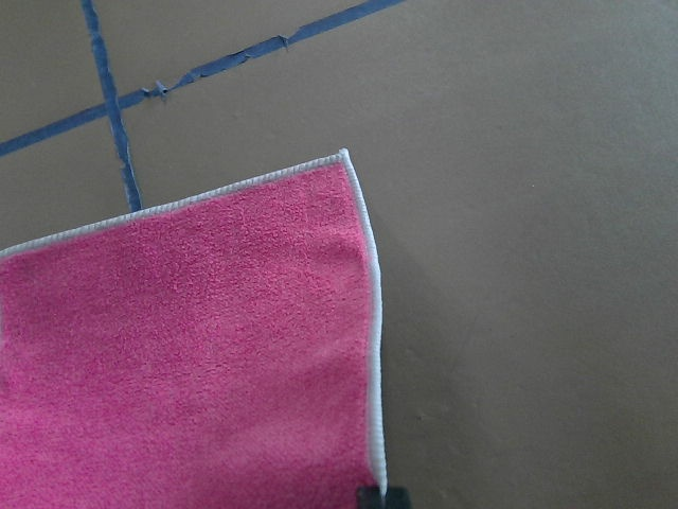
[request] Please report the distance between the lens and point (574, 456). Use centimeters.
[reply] I'd say 25.9 centimeters.
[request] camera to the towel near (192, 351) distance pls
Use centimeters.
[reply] The towel near (192, 351) sits about 28.4 centimeters away.
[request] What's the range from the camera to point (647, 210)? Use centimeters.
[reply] It's roughly 28.2 centimeters from the lens.
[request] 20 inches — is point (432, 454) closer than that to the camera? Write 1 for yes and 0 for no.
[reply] 1
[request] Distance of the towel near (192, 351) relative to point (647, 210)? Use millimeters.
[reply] About 276 millimeters apart.
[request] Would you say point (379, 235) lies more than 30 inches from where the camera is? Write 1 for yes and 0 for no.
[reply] 0
